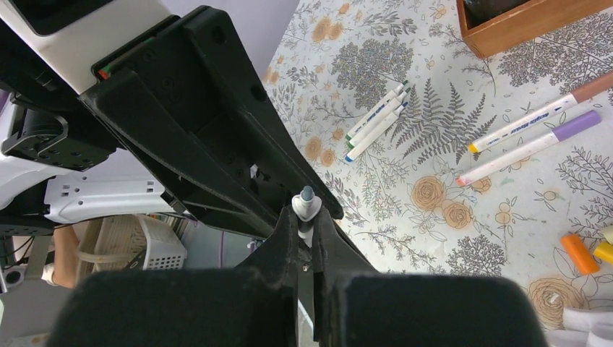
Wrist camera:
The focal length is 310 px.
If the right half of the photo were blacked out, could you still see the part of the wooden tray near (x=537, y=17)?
no
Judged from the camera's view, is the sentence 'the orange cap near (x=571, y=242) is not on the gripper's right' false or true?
false
